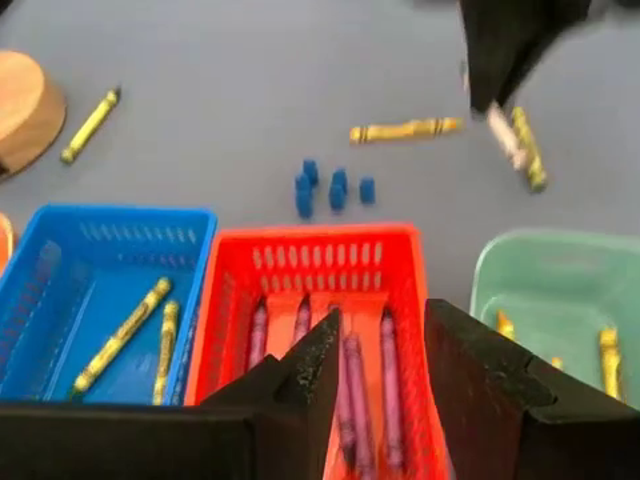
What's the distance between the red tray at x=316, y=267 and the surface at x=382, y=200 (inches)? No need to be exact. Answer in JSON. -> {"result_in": 3}
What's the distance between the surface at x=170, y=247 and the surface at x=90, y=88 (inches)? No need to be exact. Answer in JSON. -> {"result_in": 9}
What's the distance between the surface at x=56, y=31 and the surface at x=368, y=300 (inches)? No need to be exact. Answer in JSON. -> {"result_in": 18}
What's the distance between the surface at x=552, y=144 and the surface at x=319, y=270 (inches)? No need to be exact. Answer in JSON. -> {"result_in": 9}
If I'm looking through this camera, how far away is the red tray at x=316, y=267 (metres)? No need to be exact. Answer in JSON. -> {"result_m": 0.26}
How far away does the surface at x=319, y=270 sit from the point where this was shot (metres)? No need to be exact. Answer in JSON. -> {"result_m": 0.26}
